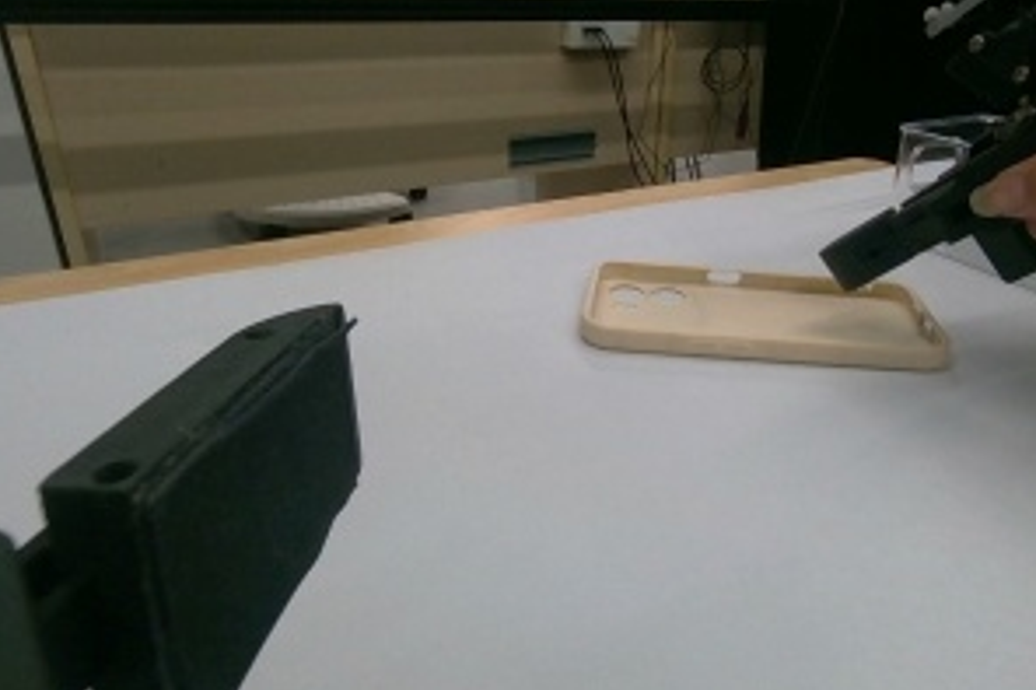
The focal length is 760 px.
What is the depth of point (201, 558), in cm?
6.0
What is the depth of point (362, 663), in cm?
18.7
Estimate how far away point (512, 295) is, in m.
0.390
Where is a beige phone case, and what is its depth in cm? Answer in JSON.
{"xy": [666, 309], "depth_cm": 38.3}
